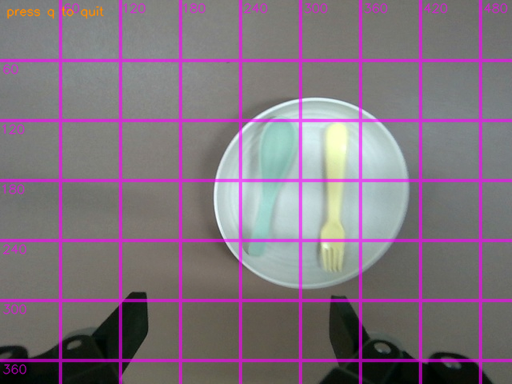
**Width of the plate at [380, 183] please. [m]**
0.20

